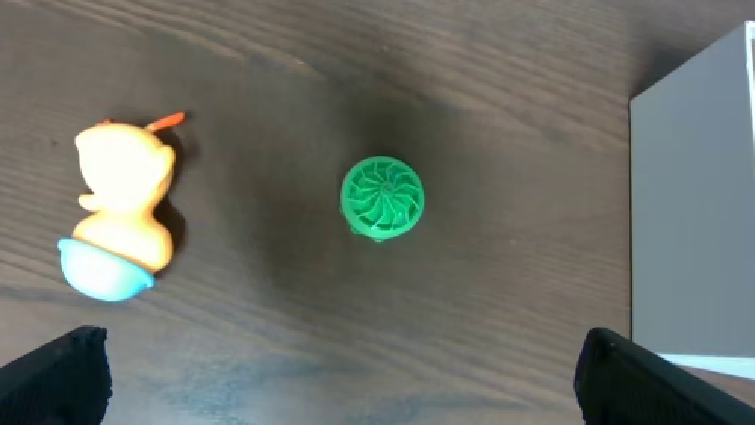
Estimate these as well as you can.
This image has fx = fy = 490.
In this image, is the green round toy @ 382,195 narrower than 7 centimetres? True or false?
True.
